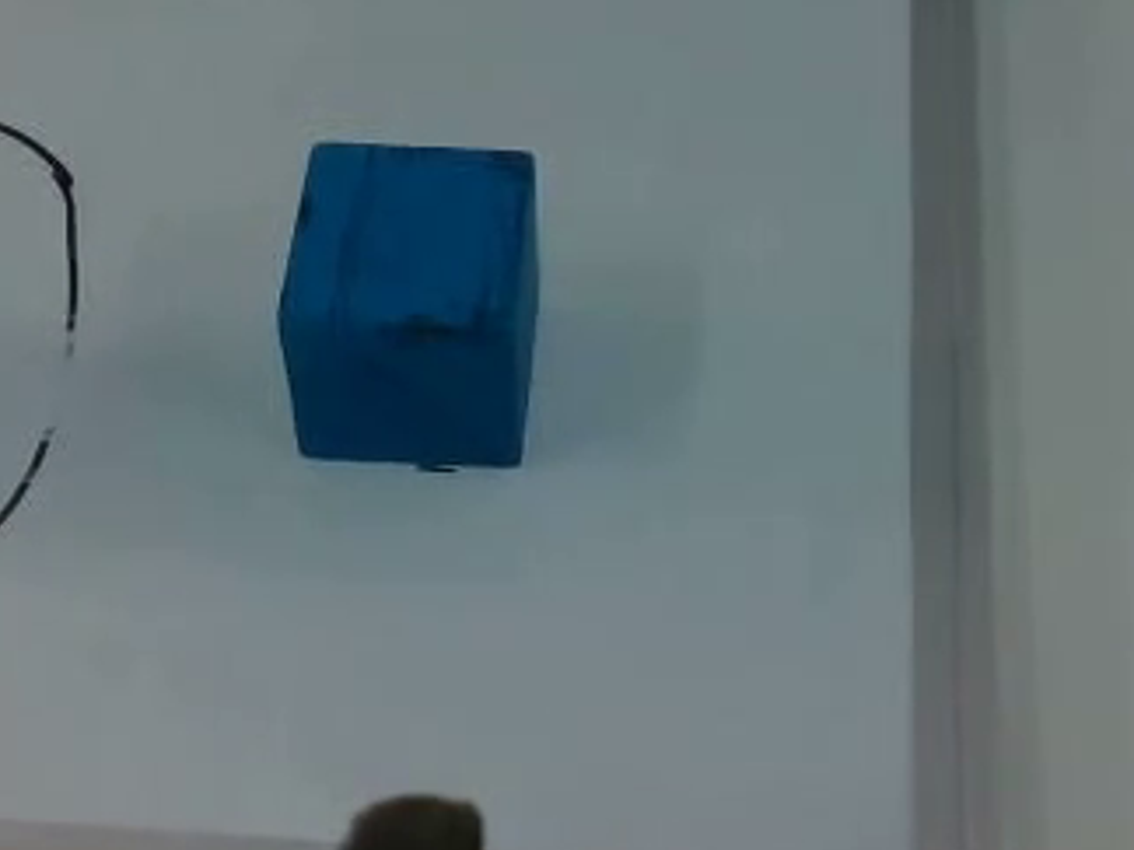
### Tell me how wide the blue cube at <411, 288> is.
It measures about 5.2 cm.

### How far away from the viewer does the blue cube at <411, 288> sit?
42.7 cm from the camera.

